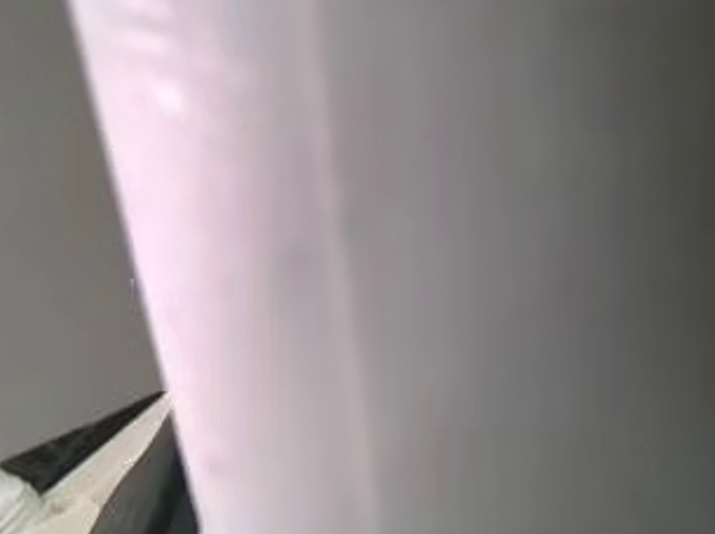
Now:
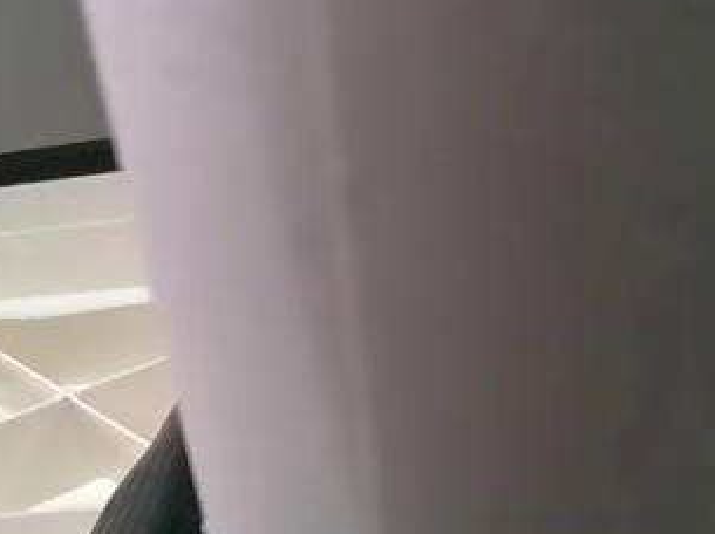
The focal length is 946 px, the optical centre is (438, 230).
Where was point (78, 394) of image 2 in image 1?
out of view
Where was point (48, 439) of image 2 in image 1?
out of view
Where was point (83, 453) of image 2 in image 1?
out of view
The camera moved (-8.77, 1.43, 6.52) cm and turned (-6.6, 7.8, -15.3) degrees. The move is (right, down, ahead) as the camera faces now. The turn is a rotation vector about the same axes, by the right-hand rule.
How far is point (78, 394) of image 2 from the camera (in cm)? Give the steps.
Match in image 1: out of view, so can't triangulate
Estimated depth ≈ 29.7 cm
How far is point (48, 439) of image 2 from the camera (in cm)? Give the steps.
Match in image 1: out of view, so can't triangulate
Estimated depth ≈ 28.7 cm
